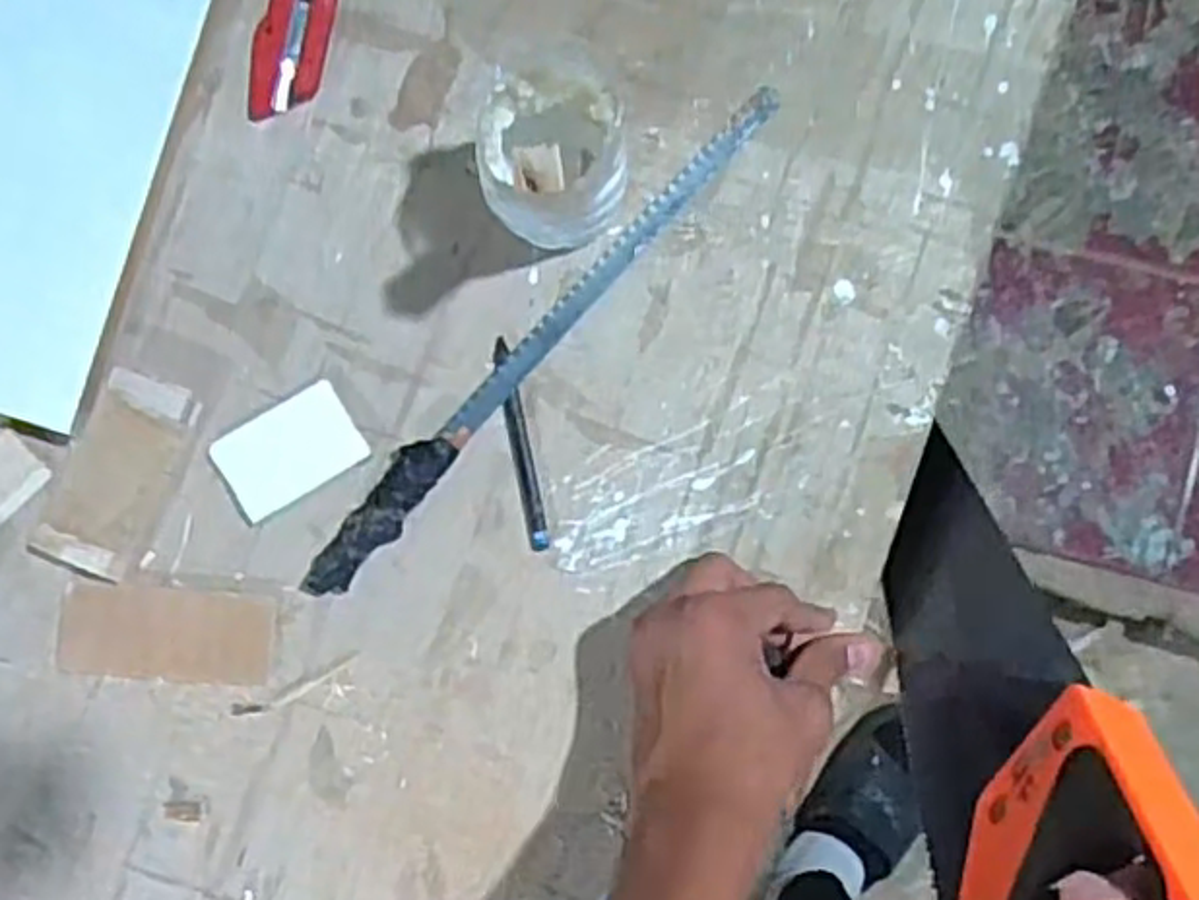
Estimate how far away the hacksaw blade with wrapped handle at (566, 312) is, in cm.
52.9
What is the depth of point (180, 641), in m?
0.527
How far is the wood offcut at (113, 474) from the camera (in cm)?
52.4
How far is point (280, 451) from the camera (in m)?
0.531
